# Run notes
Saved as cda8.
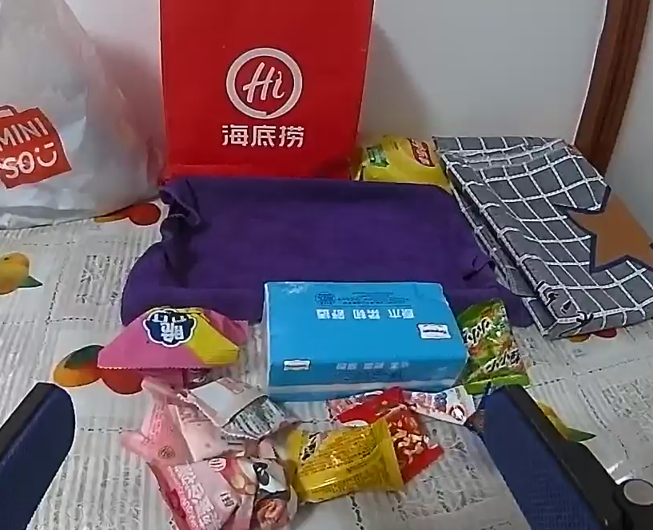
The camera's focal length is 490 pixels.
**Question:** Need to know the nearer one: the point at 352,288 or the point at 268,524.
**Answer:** the point at 268,524

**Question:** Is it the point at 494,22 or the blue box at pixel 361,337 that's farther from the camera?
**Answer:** the point at 494,22

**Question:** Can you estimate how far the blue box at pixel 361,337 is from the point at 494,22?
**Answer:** 54.8 cm

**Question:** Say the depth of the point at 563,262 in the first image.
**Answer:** 53.4 cm

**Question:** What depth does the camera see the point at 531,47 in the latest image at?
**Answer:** 67.7 cm

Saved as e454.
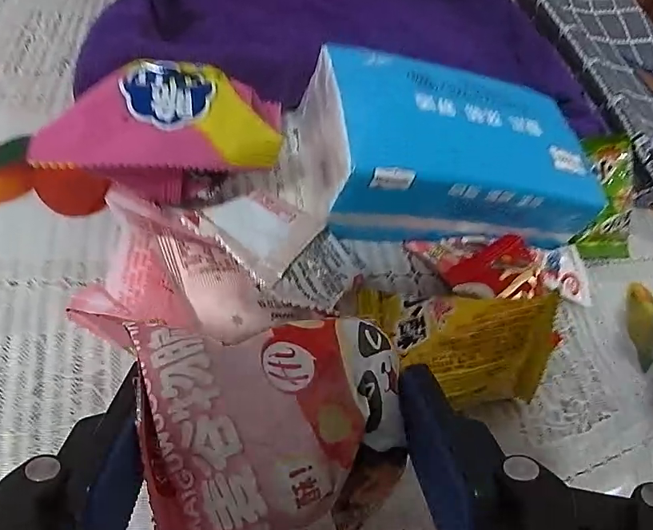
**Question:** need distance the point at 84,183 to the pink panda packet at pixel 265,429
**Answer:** 17.7 cm

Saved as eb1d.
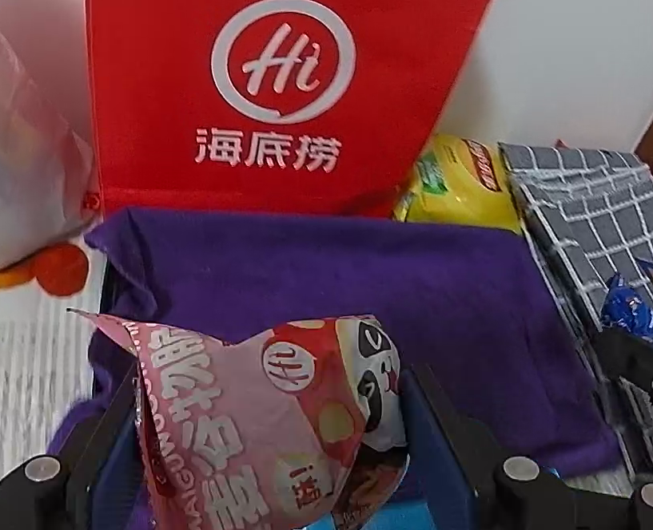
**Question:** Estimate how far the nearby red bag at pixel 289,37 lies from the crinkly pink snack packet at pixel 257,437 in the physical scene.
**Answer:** 22.9 cm

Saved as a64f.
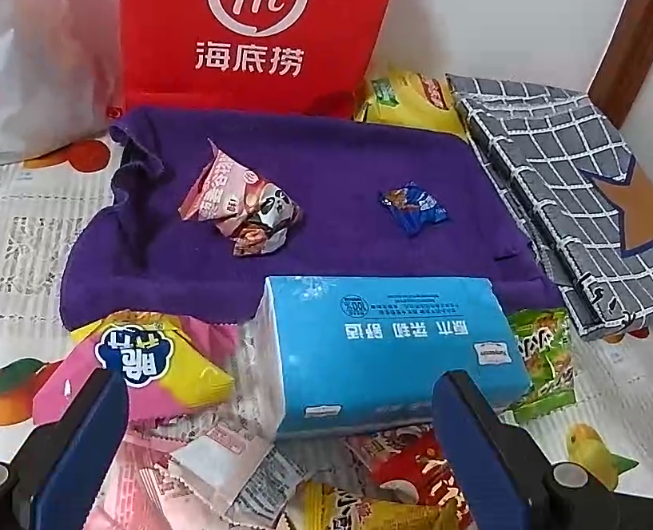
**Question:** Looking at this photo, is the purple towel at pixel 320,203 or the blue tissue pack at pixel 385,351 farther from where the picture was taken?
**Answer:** the purple towel

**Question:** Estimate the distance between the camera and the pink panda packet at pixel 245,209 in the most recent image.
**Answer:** 33.4 cm

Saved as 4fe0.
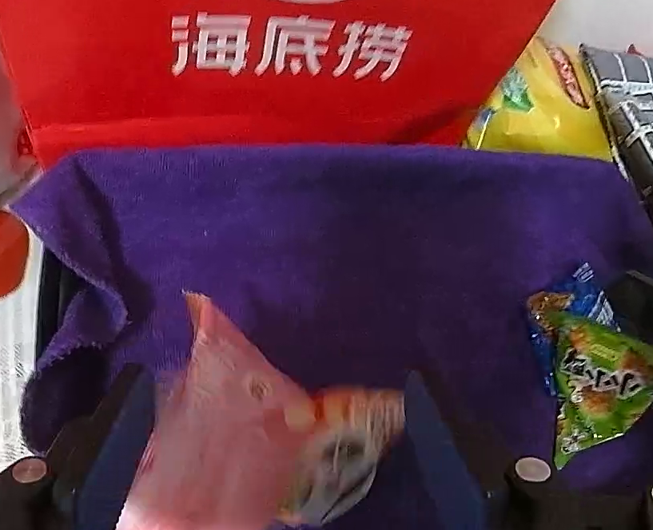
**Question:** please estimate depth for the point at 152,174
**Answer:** 20.6 cm

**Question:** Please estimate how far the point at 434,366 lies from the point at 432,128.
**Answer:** 11.8 cm

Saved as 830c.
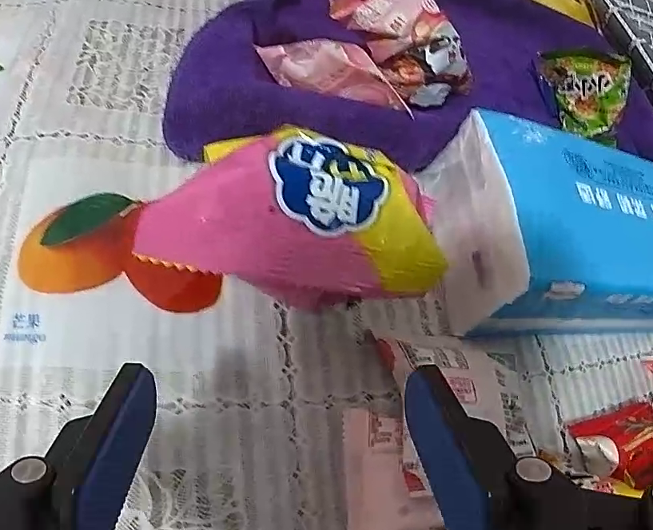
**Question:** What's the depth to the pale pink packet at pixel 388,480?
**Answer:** 15.4 cm

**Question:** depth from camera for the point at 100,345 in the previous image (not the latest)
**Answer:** 17.0 cm

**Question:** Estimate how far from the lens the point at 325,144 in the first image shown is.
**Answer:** 57.4 cm

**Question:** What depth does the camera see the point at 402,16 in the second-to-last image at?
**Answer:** 17.4 cm

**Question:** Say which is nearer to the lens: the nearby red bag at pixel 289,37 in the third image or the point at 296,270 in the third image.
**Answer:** the nearby red bag at pixel 289,37 in the third image

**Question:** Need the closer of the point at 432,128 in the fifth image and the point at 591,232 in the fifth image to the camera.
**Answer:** the point at 432,128 in the fifth image

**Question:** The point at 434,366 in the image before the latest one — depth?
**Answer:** 22.1 cm

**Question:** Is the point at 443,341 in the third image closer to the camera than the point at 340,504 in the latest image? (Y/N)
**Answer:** N

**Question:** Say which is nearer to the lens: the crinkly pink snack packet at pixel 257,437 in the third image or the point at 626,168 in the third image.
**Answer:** the crinkly pink snack packet at pixel 257,437 in the third image

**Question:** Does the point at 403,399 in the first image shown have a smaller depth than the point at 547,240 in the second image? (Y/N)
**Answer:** N

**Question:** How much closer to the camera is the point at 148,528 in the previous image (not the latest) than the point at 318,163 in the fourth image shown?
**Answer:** 32.5 cm

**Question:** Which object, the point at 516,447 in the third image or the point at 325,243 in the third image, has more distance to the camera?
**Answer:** the point at 325,243 in the third image

